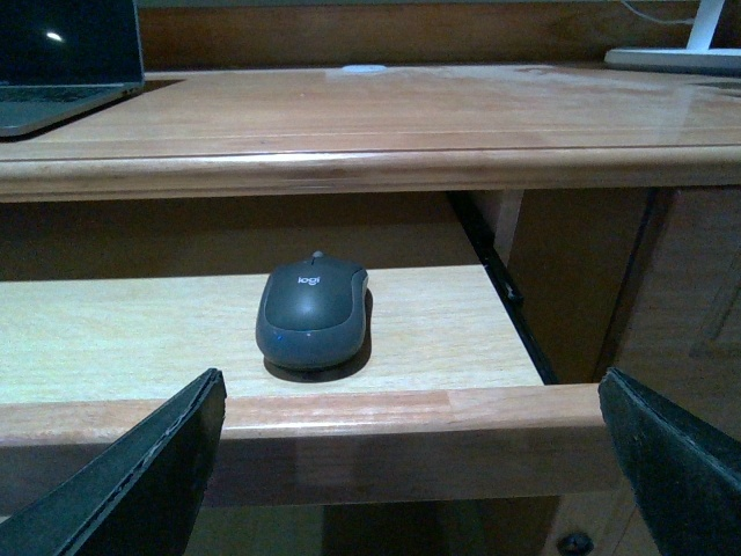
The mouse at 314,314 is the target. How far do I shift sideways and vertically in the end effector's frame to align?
The sideways and vertical offset from the gripper's axis to the mouse at 314,314 is 3.6 cm to the left and 5.7 cm down.

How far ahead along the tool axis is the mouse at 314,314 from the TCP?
The mouse at 314,314: 11.2 cm.

